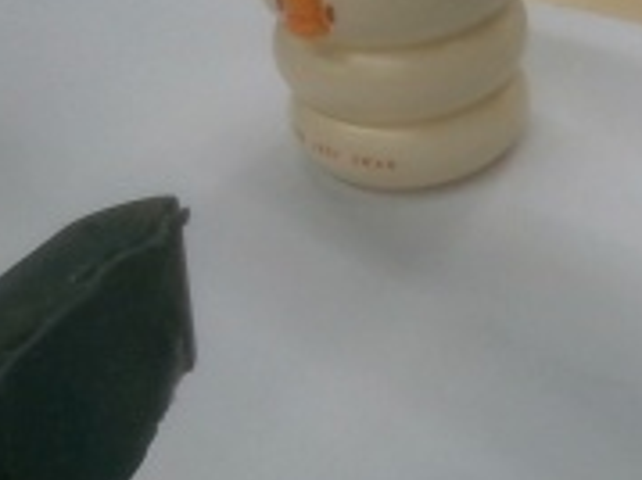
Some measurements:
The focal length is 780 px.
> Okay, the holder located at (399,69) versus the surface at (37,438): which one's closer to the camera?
The surface at (37,438).
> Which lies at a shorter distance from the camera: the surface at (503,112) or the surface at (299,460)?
The surface at (299,460).
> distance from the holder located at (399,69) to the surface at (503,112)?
5.3 centimeters.
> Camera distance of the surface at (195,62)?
43.4 centimeters.
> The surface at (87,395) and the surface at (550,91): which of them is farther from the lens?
The surface at (550,91).
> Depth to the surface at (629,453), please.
21.1 centimeters.
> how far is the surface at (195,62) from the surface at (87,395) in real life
37.8 centimeters.
